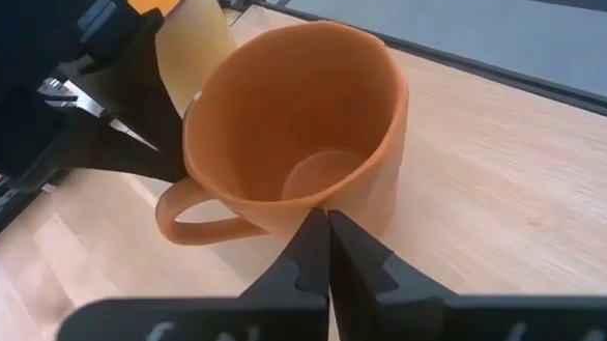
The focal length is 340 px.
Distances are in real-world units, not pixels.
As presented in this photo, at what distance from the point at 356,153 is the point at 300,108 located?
4.7cm

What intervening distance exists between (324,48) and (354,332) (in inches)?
5.15

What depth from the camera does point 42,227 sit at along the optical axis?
0.48 m

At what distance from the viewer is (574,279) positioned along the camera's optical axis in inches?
6.33

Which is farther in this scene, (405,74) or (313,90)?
(405,74)

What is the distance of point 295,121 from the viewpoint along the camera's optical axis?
202 millimetres

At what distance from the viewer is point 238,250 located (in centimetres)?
38.0

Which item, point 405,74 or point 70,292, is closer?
point 405,74

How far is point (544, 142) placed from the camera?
0.20 meters

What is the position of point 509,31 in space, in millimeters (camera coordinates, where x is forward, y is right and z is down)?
(1377, 841, -568)

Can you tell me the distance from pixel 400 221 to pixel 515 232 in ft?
0.19

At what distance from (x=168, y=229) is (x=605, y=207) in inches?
8.48

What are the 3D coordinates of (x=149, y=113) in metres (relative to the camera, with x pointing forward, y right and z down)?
(0.143, -0.066, -0.024)

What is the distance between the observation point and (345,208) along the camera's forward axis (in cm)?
13.0

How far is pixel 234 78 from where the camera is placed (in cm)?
16.6

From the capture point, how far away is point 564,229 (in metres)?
0.17

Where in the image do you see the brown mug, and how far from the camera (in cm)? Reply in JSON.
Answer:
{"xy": [301, 129], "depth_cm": 20.7}
